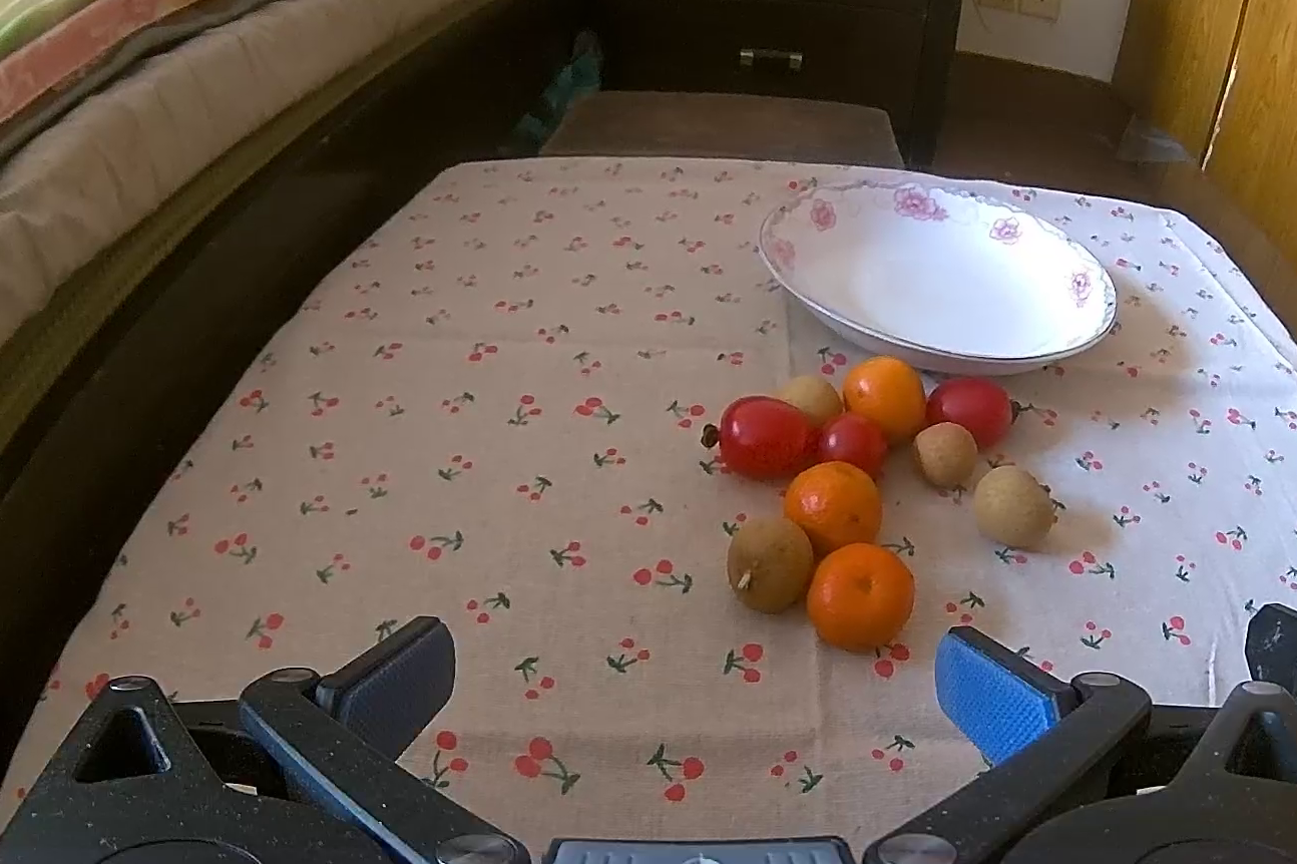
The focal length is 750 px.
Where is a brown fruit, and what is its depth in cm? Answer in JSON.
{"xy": [772, 557], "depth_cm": 23.0}
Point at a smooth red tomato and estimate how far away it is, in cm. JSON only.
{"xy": [972, 403], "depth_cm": 28.8}
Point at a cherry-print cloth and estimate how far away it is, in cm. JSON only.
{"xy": [465, 435], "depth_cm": 29.4}
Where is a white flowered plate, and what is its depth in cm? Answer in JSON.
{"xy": [928, 272], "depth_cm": 39.2}
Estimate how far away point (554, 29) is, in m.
0.83
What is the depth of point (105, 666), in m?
0.20
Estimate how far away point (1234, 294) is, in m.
0.40
